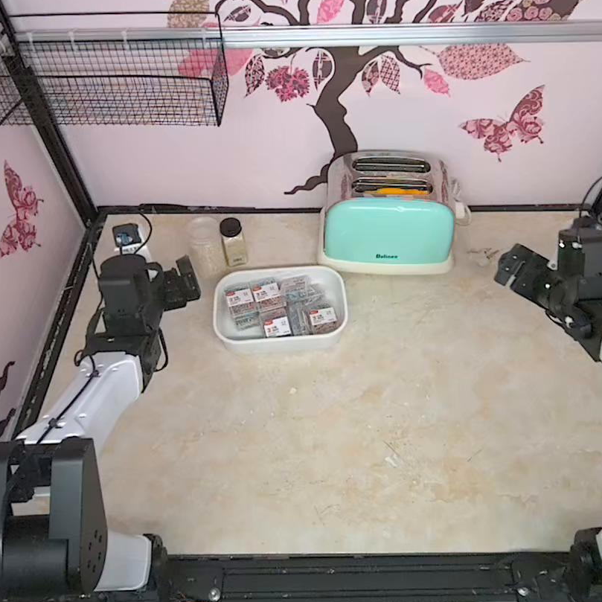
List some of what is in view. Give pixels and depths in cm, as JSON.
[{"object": "white plastic storage box", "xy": [274, 309], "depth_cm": 101.4}, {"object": "black-lidded spice jar", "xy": [234, 254], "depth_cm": 109.8}, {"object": "mint green toaster", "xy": [390, 211], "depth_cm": 99.5}]
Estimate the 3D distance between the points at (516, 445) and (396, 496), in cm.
22.0
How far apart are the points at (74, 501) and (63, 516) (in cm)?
1.3
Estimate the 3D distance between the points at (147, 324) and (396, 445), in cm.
45.5
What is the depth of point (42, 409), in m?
0.94
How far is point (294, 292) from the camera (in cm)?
100.7
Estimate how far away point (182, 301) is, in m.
0.82
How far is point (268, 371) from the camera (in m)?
0.98
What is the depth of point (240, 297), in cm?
102.2
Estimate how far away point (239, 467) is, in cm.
87.7
